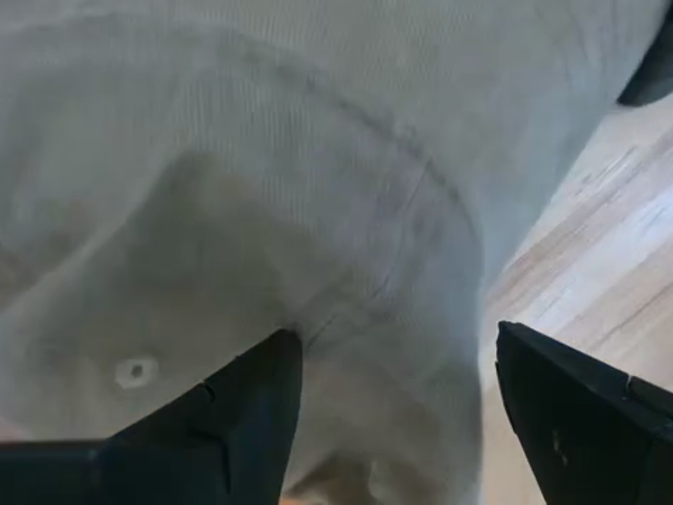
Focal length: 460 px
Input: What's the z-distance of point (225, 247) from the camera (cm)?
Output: I'd say 8.7 centimeters.
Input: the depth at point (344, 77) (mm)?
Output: 78 millimeters, roughly.
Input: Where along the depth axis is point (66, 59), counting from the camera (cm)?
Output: Its depth is about 7.5 centimeters.
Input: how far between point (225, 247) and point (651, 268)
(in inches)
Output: approx 7.3 inches
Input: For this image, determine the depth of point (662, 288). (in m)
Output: The camera is 0.196 meters from point (662, 288).
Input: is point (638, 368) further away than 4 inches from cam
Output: yes
